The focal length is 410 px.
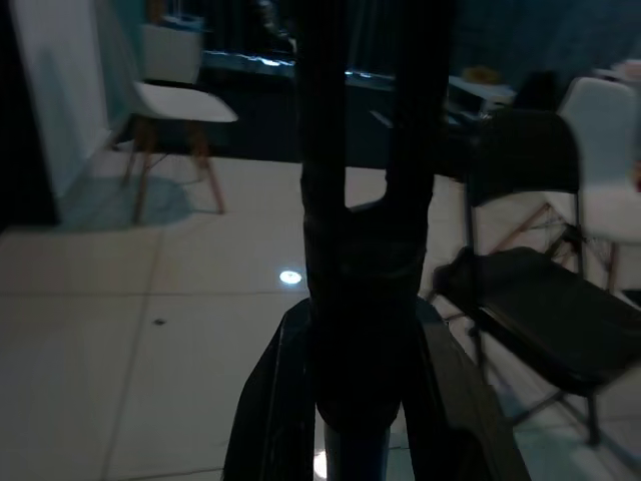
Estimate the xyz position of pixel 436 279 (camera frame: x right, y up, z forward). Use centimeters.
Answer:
(25.3, -10.3, 87.0)

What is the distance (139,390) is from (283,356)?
3.101 ft

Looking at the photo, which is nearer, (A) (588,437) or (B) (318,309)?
(B) (318,309)

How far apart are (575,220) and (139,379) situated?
1085 mm

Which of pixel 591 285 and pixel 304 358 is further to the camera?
pixel 591 285

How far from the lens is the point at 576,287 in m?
0.909

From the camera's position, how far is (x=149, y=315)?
1.034 m

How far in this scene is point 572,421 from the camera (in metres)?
1.004

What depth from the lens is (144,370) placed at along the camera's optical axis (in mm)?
909

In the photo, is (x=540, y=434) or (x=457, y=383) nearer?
(x=457, y=383)

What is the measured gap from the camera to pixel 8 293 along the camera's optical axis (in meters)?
1.004

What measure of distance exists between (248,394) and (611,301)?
1.057 metres

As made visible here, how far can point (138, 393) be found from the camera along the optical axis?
0.866 meters

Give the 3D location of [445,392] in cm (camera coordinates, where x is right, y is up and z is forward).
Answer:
(2.1, -2.7, 6.7)

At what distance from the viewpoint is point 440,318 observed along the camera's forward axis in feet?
0.275

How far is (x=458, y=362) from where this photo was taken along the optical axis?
7.4cm

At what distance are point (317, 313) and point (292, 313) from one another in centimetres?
1.9

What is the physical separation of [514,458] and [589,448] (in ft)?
3.887

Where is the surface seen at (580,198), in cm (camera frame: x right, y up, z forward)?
(61.9, 7.8, 94.2)

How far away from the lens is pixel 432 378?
0.230ft

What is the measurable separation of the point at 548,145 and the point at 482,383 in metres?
0.966
